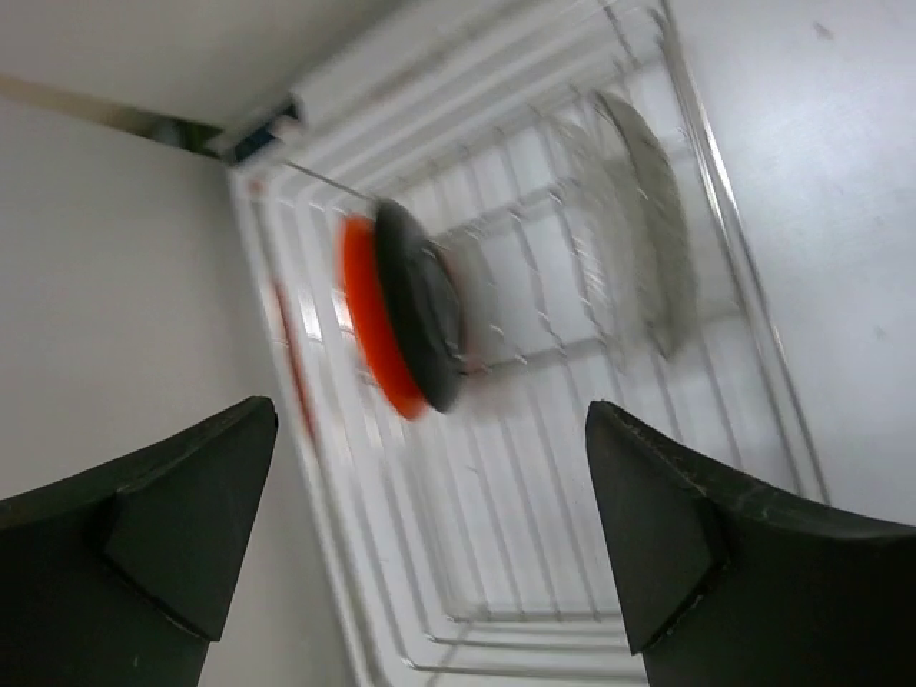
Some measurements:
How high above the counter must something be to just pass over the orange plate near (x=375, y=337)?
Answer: approximately 13.8 centimeters
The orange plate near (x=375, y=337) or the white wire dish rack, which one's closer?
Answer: the orange plate
